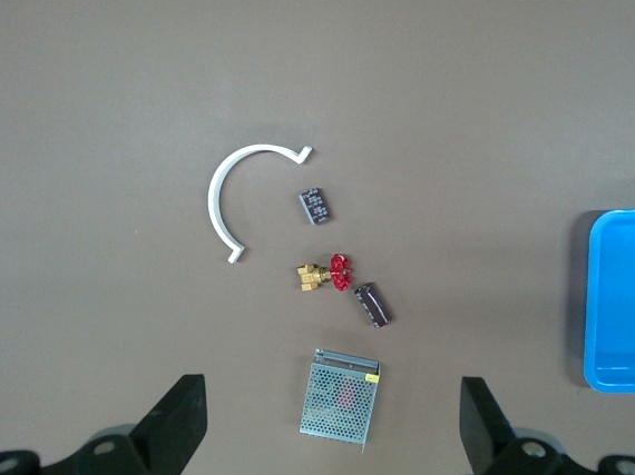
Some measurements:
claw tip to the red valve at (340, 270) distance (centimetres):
42.8
